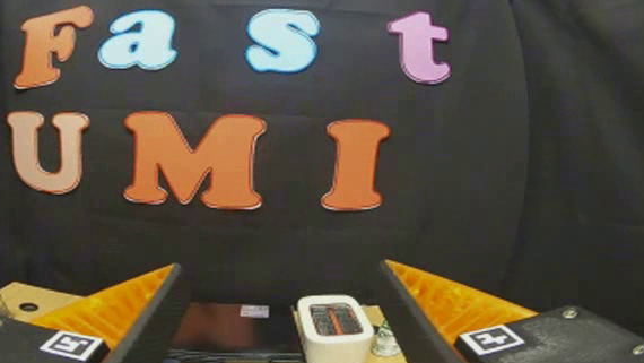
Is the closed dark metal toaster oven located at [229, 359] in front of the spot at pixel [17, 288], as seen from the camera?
yes
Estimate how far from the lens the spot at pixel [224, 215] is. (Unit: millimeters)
975 mm
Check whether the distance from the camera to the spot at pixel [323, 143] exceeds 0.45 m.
yes
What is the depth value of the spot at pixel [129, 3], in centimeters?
86.2 cm
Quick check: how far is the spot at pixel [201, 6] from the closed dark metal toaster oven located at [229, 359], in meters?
0.998 m
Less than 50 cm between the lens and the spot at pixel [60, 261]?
no
